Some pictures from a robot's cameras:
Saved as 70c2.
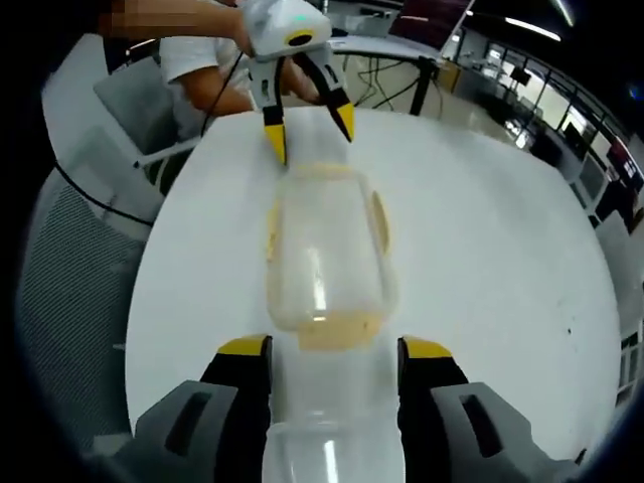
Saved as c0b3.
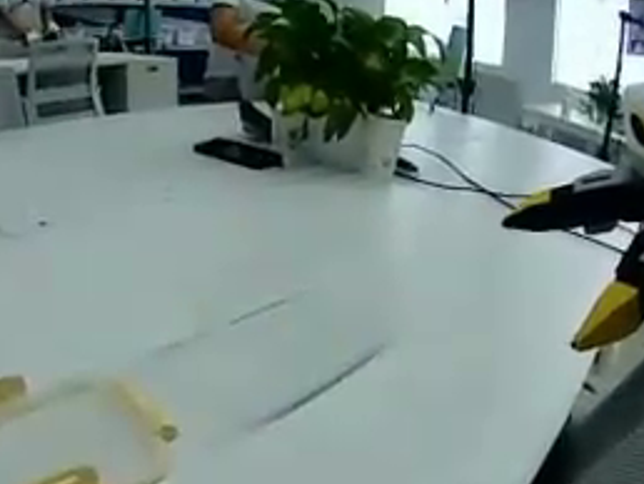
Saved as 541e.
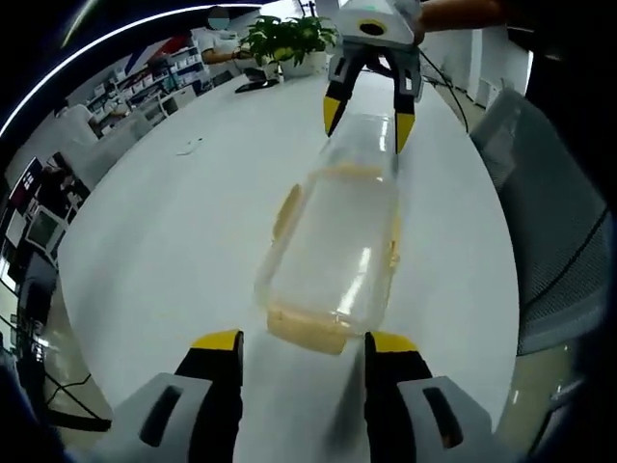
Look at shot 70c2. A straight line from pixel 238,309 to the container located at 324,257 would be 9.0 centimeters long.
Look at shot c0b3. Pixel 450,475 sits 33.2 centimeters from the camera.
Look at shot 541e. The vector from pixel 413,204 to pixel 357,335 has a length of 15.2 centimeters.
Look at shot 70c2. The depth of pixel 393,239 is 20.7 centimeters.
